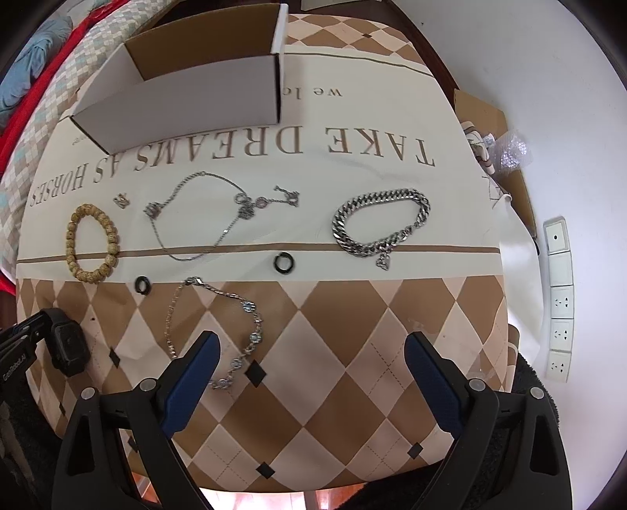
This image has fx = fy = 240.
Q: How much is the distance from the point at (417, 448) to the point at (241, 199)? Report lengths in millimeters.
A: Looks like 240 mm.
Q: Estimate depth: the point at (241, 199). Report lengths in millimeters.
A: Approximately 161 mm.
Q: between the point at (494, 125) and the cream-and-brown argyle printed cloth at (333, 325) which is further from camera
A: I'd go with the point at (494, 125).
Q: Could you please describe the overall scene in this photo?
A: Several pieces of jewelry, including silver-coloured chains, a beaded bracelet and dark rings, are spread out on a table with a cream and brown diamond-patterned cover. An open box sits toward the back of the table, and dark robotic gripper parts reach in from the bottom of the picture. A white wall with a power strip or outlet panel is on the right.
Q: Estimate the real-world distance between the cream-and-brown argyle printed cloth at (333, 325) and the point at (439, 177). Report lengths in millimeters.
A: Looks like 151 mm.
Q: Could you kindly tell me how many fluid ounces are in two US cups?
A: There are 16 US fluid ounces in two US cups.
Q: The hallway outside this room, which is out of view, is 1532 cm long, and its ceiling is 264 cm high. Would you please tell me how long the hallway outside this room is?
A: The hallway is 1532 cm long.
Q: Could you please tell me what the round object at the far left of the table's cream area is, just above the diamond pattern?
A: It is a bracelet made of tan or yellowish beads.
